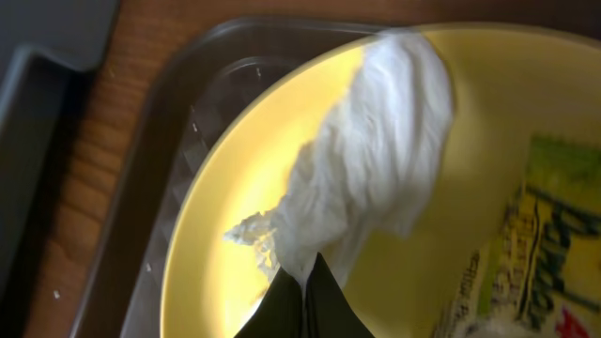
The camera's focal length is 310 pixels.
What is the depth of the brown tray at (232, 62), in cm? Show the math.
Real size ≈ 17.5 cm
Edges: (75, 320), (295, 20)
Size in the image = √((295 - 75)² + (320 - 20)²) = 372 px
Depth = focal length · real size / size in the image = 310 · 17.5 / 372 = 14.6 cm
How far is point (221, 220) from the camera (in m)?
0.12
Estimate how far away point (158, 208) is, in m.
0.14
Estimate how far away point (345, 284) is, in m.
0.10
